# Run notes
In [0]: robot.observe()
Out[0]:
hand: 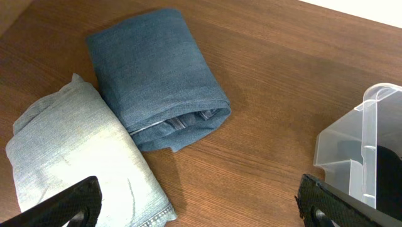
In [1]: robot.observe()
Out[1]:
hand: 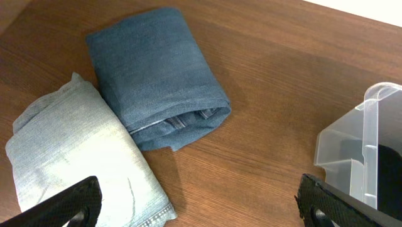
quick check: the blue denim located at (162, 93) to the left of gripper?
Yep.
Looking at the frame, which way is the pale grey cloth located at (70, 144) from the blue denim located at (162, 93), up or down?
Down.
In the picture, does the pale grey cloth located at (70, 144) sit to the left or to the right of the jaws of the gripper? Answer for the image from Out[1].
Left.
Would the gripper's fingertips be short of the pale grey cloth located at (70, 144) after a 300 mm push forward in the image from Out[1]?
Nope.
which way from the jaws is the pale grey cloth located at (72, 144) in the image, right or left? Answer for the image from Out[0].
Left.
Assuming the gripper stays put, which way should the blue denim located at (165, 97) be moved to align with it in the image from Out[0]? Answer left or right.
Right.
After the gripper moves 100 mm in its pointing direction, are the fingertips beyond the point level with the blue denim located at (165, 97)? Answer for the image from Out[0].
Nope.
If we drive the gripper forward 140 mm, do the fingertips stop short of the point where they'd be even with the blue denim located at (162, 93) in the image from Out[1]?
Yep.
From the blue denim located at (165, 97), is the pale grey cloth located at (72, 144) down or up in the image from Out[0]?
Down.
